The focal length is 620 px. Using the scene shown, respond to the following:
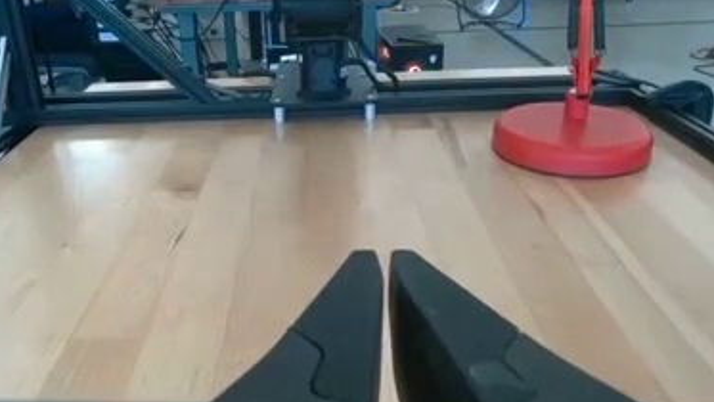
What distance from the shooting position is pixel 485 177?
558 millimetres

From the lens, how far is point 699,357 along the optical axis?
0.355m

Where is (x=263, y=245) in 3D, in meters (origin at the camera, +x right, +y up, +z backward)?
(-0.069, -0.033, -0.450)

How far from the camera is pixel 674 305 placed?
0.395 meters

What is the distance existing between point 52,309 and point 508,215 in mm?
333

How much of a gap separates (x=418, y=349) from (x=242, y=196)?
0.449 m

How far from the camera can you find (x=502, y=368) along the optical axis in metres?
0.068

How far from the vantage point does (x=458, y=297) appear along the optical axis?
0.089 m

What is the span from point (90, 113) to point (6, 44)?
12.6cm

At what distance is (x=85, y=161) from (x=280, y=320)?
324 mm

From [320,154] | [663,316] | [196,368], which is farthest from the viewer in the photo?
[320,154]

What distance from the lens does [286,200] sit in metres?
0.513

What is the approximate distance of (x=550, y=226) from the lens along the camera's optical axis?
0.478 m

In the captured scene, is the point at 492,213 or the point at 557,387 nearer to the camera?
the point at 557,387

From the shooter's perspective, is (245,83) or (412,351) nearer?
(412,351)

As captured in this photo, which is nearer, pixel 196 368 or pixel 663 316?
pixel 196 368

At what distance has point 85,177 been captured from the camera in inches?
21.85

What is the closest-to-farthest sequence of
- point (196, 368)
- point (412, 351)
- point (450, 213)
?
point (412, 351) < point (196, 368) < point (450, 213)

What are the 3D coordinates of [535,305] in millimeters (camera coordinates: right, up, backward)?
(110, -64, -394)

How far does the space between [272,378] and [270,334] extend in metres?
0.308

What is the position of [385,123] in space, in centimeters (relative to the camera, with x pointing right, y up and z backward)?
(3.0, 8.5, -68.3)

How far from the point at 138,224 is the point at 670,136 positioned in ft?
1.722

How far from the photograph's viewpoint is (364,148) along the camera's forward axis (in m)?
0.619
